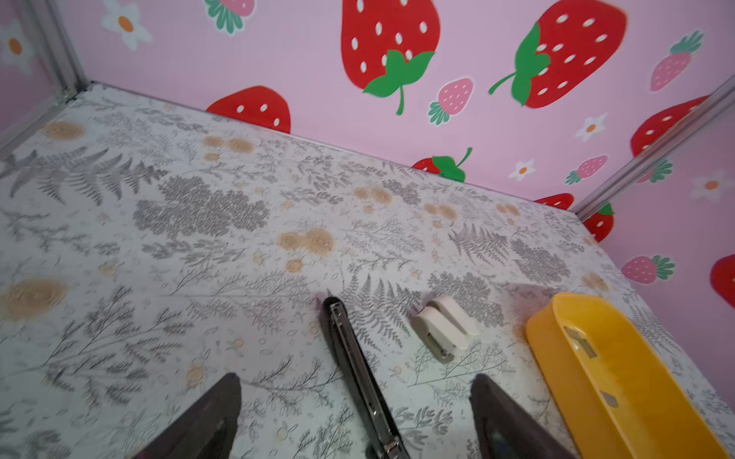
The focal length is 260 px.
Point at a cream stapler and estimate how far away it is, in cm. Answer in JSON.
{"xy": [442, 324], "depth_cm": 31.4}
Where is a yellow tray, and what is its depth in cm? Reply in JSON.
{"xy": [629, 412], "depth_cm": 36.5}
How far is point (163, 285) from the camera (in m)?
0.272
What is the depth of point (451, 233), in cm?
48.9
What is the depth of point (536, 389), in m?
0.345
